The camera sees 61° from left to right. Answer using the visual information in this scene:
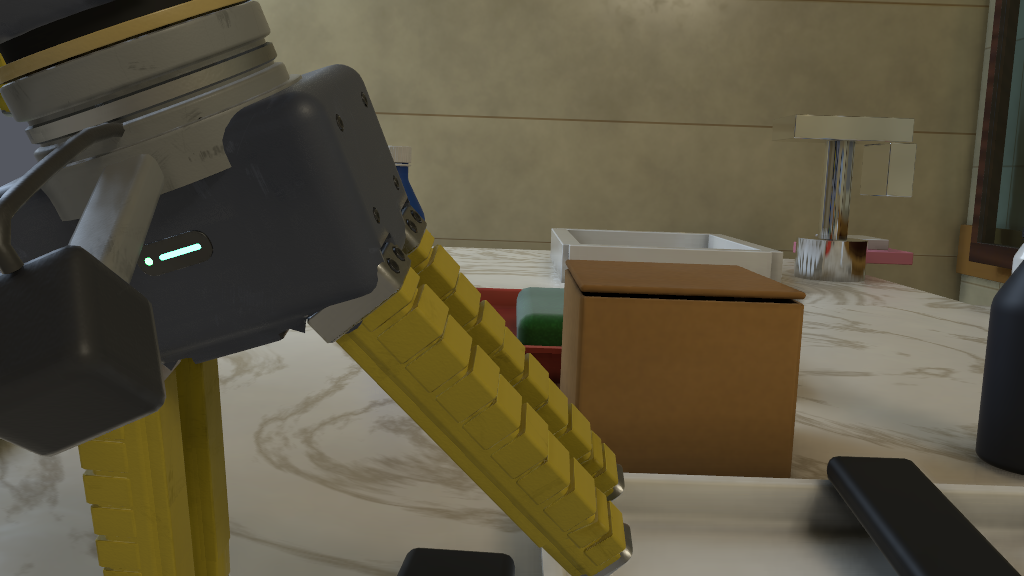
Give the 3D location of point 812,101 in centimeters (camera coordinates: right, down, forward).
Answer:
(72.7, -45.1, 209.0)

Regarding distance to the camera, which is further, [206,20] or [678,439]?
[678,439]

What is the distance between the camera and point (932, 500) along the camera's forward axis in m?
0.355

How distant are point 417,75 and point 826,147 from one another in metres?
1.004

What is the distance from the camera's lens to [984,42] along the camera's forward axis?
2071 millimetres

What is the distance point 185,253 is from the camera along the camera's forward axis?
20.3 centimetres

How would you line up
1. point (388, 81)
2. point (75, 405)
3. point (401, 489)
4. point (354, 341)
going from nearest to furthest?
point (75, 405) < point (354, 341) < point (401, 489) < point (388, 81)

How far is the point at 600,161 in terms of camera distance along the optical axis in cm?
211.0

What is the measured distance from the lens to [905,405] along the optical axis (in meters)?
0.654

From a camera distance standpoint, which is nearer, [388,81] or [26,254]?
[26,254]

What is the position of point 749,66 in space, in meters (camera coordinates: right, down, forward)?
(0.572, -0.533, 2.080)

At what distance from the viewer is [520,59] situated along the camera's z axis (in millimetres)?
2079

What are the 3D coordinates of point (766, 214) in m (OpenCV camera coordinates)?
(0.626, -0.181, 2.126)

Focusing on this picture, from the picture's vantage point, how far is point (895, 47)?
207.3cm

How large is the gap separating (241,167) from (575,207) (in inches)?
76.76

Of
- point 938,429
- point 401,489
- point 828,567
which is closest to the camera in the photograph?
point 828,567

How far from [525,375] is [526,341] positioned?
1.623 ft

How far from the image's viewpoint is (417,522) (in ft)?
1.326

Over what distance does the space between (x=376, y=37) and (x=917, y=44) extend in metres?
1.298

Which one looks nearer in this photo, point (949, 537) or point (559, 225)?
point (949, 537)

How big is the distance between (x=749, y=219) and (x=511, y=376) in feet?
6.479

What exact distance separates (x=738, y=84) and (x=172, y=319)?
80.29 inches

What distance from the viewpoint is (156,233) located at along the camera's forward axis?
7.96 inches
